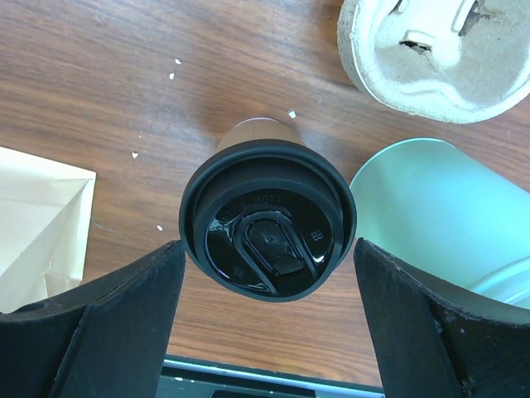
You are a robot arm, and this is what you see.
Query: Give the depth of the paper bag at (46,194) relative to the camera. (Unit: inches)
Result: 8 in
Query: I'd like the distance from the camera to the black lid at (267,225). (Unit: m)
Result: 0.13 m
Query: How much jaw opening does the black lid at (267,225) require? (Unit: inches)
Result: 3 in
